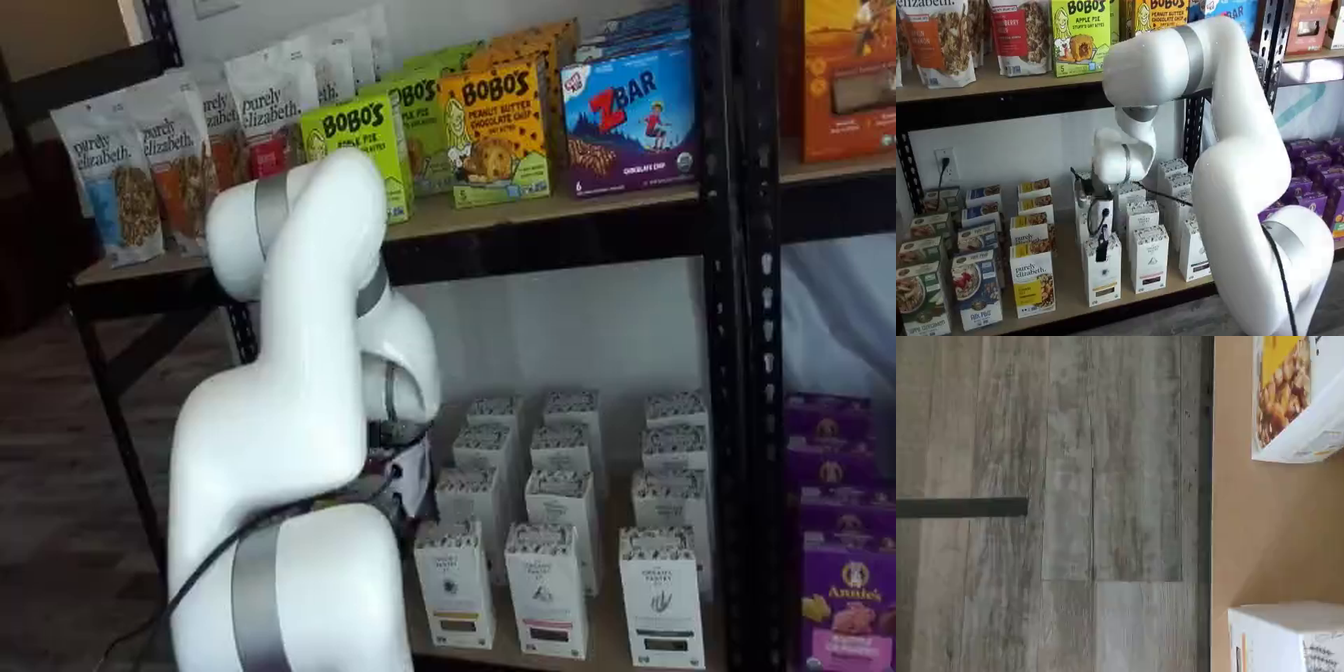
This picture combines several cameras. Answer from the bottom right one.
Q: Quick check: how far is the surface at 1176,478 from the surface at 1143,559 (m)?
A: 0.087 m
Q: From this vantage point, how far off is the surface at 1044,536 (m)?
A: 0.467 m
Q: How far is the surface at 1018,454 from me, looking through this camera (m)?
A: 0.480 m
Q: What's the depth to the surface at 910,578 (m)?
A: 0.465 m
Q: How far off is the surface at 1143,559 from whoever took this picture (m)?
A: 0.460 m
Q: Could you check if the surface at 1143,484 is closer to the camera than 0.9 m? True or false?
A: true
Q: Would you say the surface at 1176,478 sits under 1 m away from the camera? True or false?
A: true
